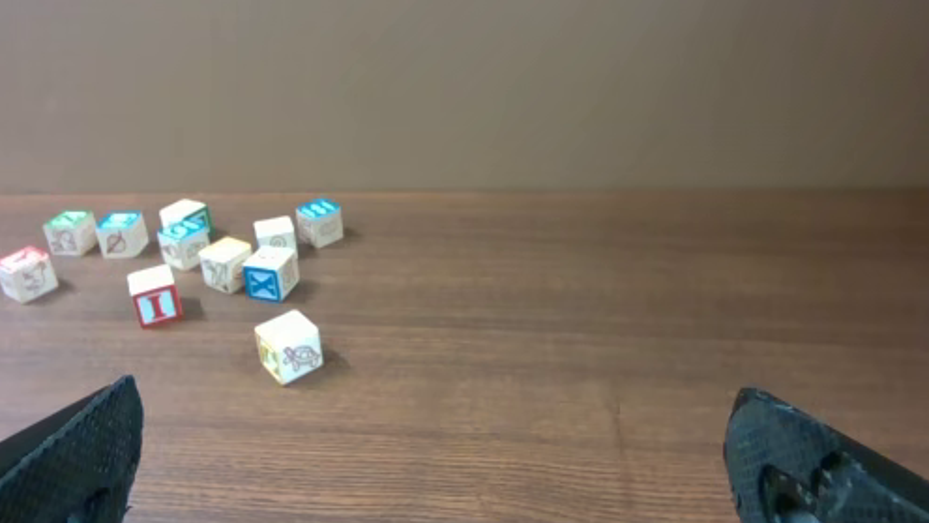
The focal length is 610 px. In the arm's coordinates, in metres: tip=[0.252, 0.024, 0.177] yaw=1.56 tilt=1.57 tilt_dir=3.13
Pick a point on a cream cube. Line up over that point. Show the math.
Cream cube: pixel (225, 257)
Going straight down, the gripper lands: below the image
Error right in the image: about -0.169 m
Error up in the image: about 0.331 m
Image right, in the arm's axes = (cos(yaw), sin(yaw)) = (cos(1.56), sin(1.56)) = (0.011, 1.000)
Image up, in the arm's axes = (-sin(yaw), cos(yaw)) = (-1.000, 0.011)
Move = error right * image right + error up * image up = -0.169 * (0.011, 1.000) + 0.331 * (-1.000, 0.011) = (-0.333, -0.165) m
New position = tip + move = (0.252, 0.024) + (-0.333, -0.165) = (-0.081, -0.141) m
Length of the move = sqrt((-0.333)^2 + (-0.165)^2) = 0.372 m
Lined up already (within 0.02 m)? 0.372 >= 0.02, so no
